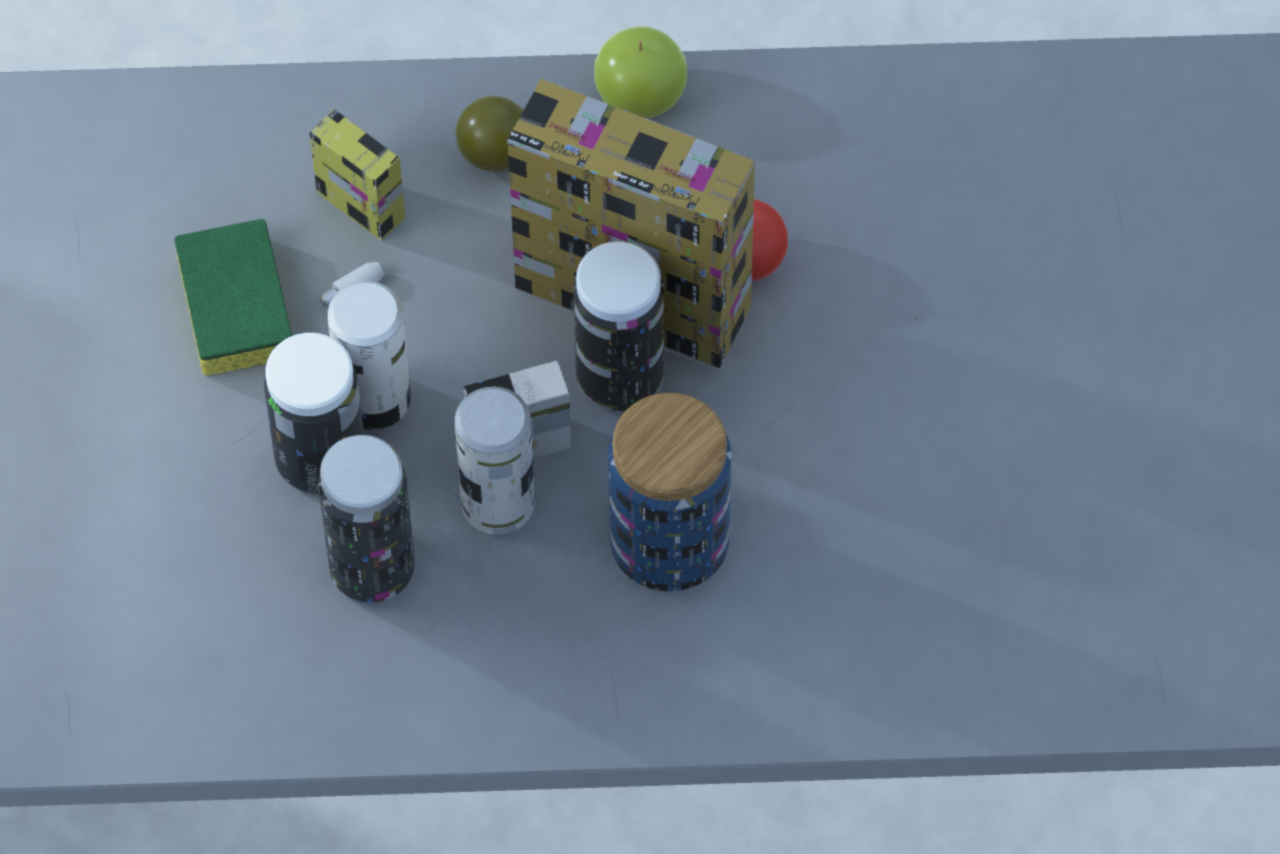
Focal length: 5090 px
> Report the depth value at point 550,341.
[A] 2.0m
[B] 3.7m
[B] 3.7m
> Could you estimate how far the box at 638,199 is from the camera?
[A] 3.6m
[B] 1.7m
[A] 3.6m
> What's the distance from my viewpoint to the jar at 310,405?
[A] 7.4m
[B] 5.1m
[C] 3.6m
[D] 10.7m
[C] 3.6m
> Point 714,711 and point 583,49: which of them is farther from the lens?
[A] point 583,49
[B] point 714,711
[A] point 583,49
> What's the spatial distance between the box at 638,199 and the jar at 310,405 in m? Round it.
0.3m
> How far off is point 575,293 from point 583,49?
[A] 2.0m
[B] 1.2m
[B] 1.2m
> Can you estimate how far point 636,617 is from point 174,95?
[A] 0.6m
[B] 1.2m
[A] 0.6m
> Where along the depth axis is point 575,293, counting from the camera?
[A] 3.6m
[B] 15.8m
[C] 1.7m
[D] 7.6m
[A] 3.6m
